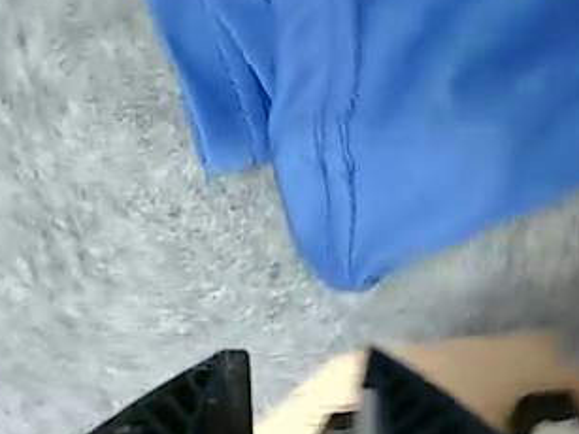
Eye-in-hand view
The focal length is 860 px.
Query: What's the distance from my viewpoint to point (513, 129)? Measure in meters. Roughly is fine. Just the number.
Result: 0.19
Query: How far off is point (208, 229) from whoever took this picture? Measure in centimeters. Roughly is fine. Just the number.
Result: 21
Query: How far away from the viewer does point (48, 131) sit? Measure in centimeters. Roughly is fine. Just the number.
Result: 20
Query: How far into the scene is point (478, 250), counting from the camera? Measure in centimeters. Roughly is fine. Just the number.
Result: 21
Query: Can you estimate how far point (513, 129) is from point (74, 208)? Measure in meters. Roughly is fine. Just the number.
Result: 0.10
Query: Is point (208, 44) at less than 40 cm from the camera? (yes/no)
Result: Yes
